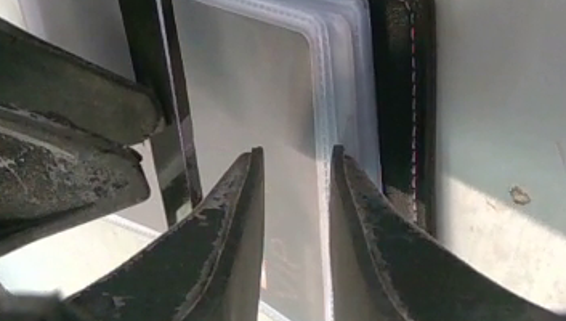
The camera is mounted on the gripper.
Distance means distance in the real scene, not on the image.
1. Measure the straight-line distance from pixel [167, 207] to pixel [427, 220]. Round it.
~10 cm
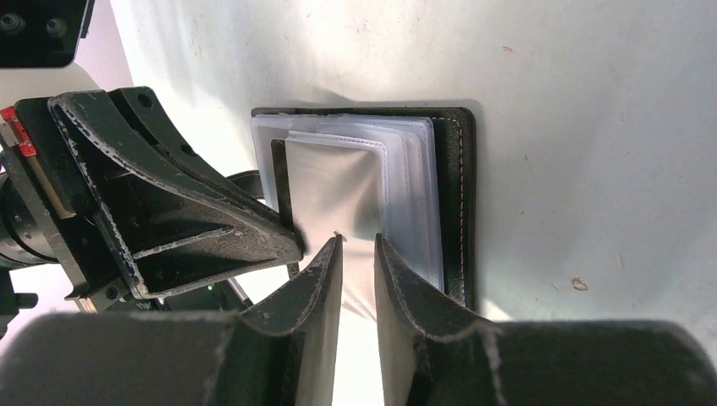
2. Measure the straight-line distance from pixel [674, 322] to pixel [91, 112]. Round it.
~22 cm
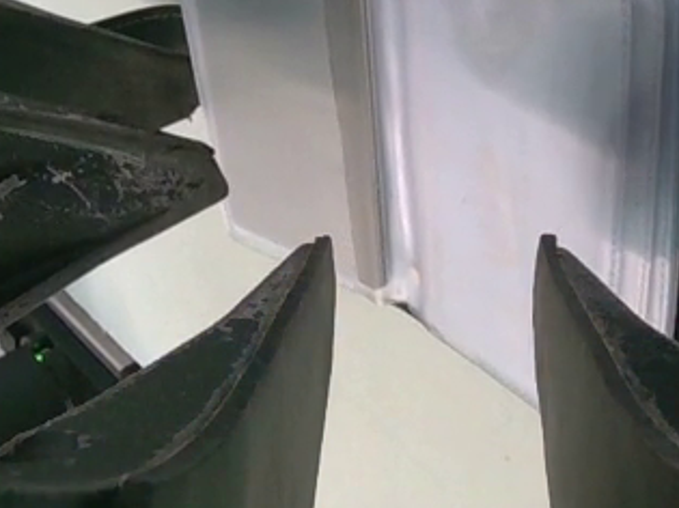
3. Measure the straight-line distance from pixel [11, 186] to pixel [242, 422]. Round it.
~12 cm
